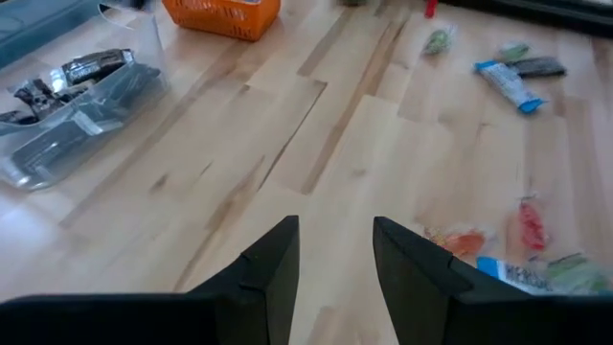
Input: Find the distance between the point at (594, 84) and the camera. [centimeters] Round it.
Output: about 38 centimetres
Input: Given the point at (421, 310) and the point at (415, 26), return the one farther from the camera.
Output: the point at (415, 26)
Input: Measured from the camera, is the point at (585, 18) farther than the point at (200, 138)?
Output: yes
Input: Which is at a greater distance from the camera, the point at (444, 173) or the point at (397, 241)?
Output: the point at (444, 173)
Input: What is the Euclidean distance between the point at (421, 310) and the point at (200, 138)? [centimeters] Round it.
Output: about 28 centimetres
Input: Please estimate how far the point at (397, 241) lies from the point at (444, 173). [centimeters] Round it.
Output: about 24 centimetres
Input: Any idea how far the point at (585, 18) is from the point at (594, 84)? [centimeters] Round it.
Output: about 14 centimetres
